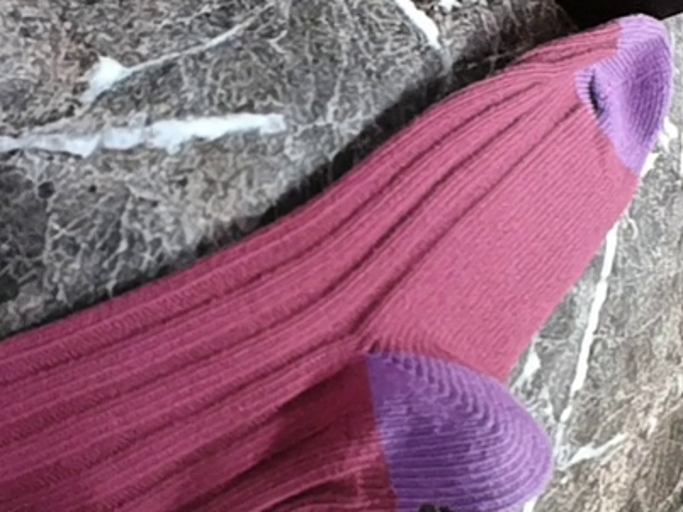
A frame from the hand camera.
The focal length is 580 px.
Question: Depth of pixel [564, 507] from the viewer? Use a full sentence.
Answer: Measured from the camera, pixel [564, 507] is 18 cm away.

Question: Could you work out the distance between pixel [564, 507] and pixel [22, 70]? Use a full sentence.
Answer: The distance from pixel [564, 507] to pixel [22, 70] is 20 cm.

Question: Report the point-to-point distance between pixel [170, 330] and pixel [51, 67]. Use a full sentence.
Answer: Taking depth into account, pixel [170, 330] and pixel [51, 67] are 6 cm apart.

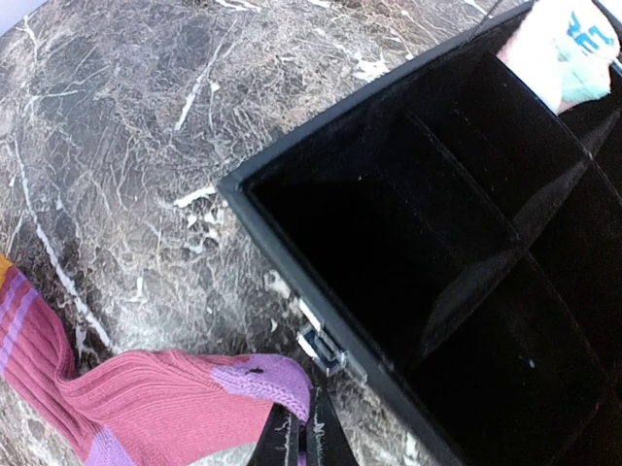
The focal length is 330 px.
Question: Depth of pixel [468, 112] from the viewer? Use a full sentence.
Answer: Measured from the camera, pixel [468, 112] is 18 cm away.

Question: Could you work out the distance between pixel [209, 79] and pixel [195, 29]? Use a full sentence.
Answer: The distance from pixel [209, 79] to pixel [195, 29] is 7 cm.

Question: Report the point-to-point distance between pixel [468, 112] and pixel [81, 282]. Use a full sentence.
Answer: Taking depth into account, pixel [468, 112] and pixel [81, 282] are 27 cm apart.

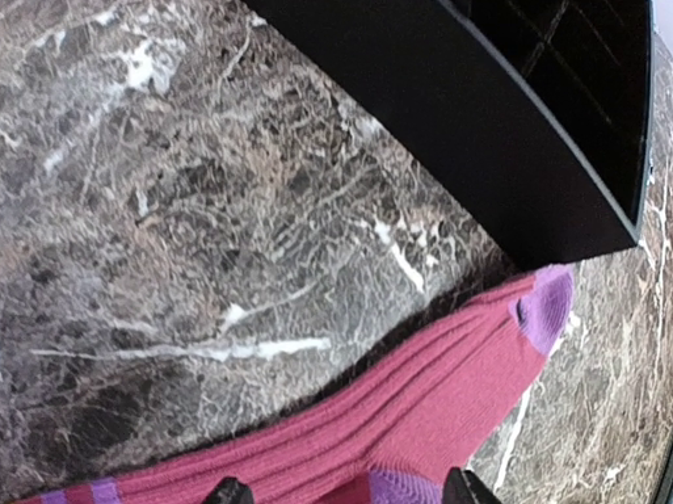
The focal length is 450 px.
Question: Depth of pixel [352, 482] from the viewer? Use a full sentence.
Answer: Measured from the camera, pixel [352, 482] is 16 cm away.

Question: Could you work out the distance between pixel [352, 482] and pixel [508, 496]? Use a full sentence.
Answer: The distance from pixel [352, 482] to pixel [508, 496] is 11 cm.

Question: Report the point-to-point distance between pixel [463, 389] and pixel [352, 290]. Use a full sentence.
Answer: Taking depth into account, pixel [463, 389] and pixel [352, 290] are 7 cm apart.

